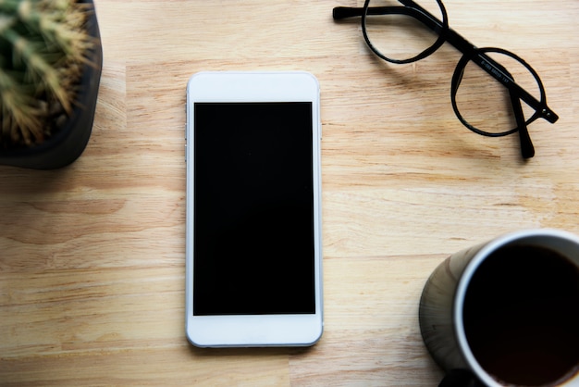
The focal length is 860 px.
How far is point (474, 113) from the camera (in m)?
0.464
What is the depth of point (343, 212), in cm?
45.4
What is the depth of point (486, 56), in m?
0.460
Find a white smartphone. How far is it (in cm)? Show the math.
Pixel: (253, 210)
Opposite edges: (252, 73), (253, 345)
Apparent span = sqrt((253 - 252)^2 + (345 - 73)^2) = 272 px
Real span ≈ 14.2 cm
Depth = focal length * real span / apparent span = 860 * 14.2 / 272 = 44.9 cm
